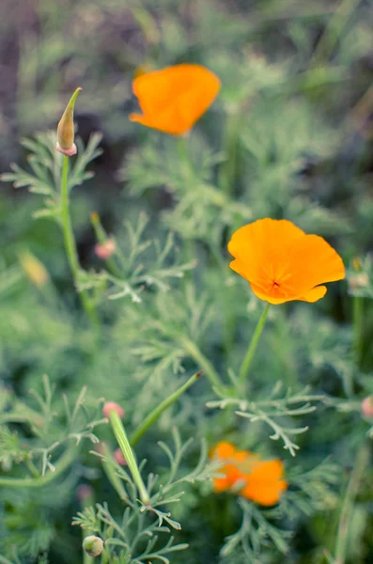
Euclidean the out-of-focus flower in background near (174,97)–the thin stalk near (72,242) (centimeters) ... 8.5
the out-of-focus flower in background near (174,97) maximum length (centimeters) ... 4.4
